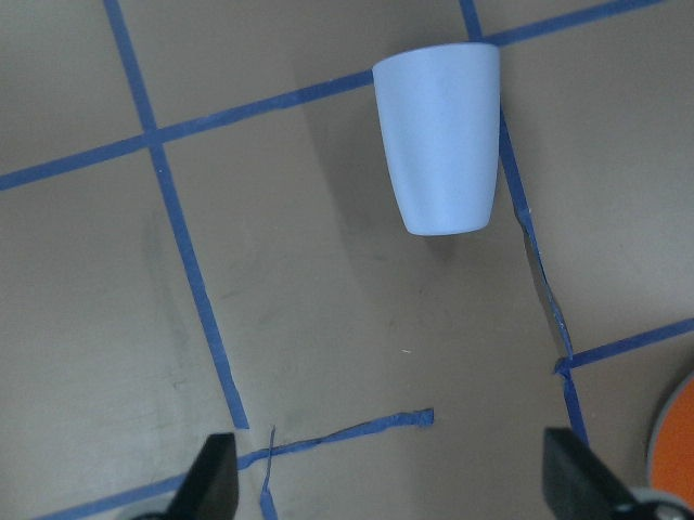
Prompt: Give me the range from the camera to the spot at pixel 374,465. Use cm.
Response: 37.2 centimeters

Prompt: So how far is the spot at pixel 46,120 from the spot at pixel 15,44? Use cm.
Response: 5.4 centimeters

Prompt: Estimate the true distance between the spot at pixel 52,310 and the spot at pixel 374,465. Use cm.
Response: 25.7 centimeters

